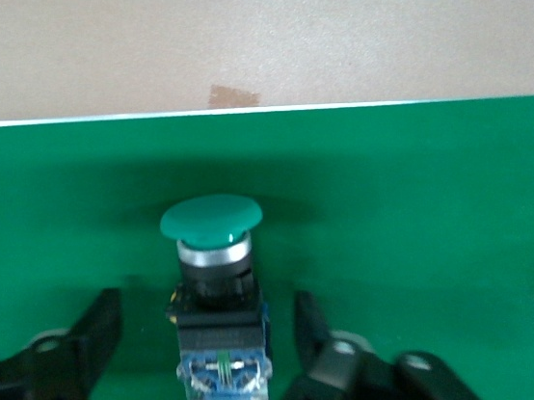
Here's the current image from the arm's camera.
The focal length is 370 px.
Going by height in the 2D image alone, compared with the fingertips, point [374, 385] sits lower.
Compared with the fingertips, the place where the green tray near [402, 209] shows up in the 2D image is higher.
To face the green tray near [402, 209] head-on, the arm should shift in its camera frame up.
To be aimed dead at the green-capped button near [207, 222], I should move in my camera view up.
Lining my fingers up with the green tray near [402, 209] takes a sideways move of 7.9 cm right.
